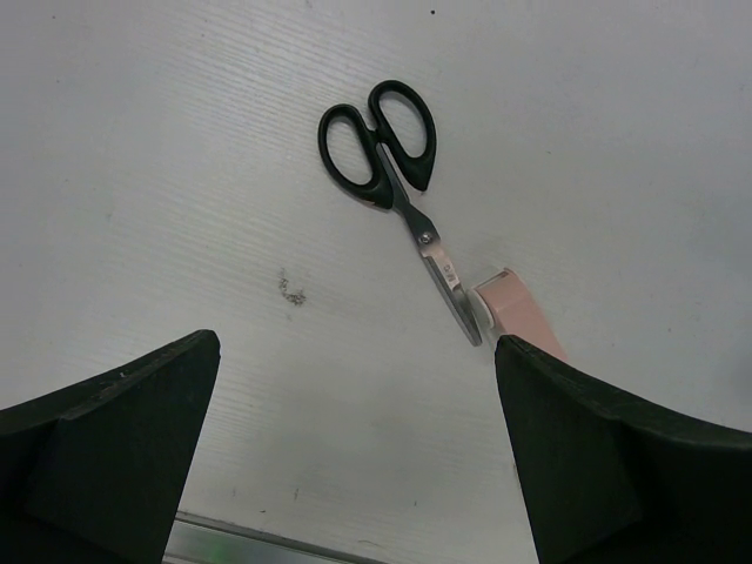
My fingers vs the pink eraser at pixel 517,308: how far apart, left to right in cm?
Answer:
right by 8.2
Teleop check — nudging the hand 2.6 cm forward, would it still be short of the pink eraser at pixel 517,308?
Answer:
Yes.
